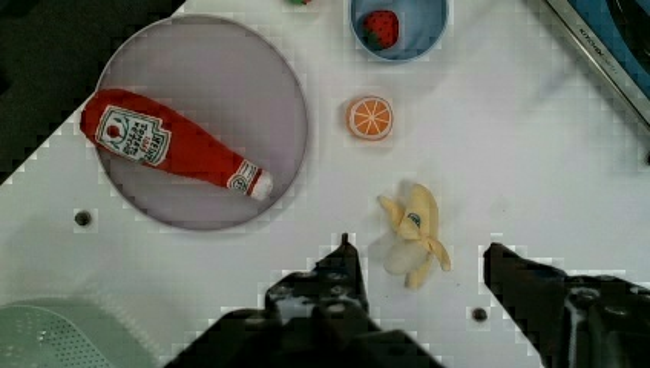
How far from the camera would you say the spot at [610, 328] is? Measure in millimeters. Leave out the unit.
Answer:
104
How much distance separates the camera from the banana? Measure in millimeters. Leave out the unit.
Answer:
544
Point to the grey plate, then give the depth in millimeters.
Answer:
[230, 75], 572 millimeters
From the camera's viewpoint, is the spot at [586, 94] closer in than the spot at [538, 276]? Return a boolean.
Answer:
false
Locate the red ketchup bottle and estimate the distance from the camera (millimeters).
Answer:
[172, 151], 505 millimeters
